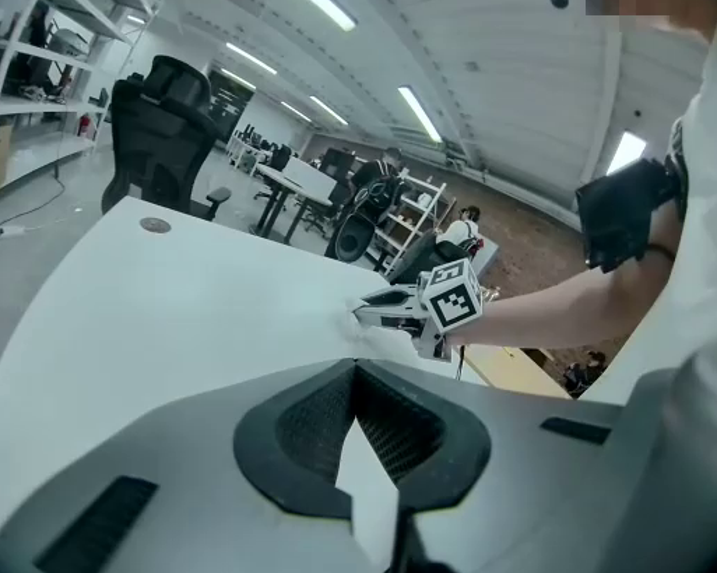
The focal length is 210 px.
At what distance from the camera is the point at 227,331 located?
233mm

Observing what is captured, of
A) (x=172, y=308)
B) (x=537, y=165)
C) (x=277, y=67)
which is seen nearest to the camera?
(x=172, y=308)

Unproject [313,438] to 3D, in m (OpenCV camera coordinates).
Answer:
(-0.017, 0.062, 0.077)

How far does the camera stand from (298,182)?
2.074 metres

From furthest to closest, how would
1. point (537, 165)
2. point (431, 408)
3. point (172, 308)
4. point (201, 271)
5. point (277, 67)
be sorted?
point (277, 67), point (537, 165), point (201, 271), point (172, 308), point (431, 408)

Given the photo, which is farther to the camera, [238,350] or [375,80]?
[375,80]

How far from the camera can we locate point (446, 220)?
3.901 m

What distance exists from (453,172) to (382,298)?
4.724 metres

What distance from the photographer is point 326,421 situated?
86 millimetres

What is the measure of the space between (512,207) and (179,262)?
14.606ft

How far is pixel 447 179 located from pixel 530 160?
1825mm

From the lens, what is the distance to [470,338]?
0.308m

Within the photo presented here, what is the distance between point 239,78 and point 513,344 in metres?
7.031

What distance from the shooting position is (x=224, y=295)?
275 mm

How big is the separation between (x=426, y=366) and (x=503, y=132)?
3.473m

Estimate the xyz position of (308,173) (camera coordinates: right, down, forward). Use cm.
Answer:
(-54.4, -120.9, 203.9)

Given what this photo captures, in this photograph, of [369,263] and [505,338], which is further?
[369,263]

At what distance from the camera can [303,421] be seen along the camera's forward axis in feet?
0.235

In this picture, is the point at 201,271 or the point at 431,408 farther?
the point at 201,271

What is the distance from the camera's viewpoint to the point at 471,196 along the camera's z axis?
11.971 feet

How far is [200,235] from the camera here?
1.123 ft

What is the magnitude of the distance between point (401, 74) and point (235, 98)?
4.620 m

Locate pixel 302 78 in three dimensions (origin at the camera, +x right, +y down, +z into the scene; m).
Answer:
(-1.253, -4.665, 3.340)
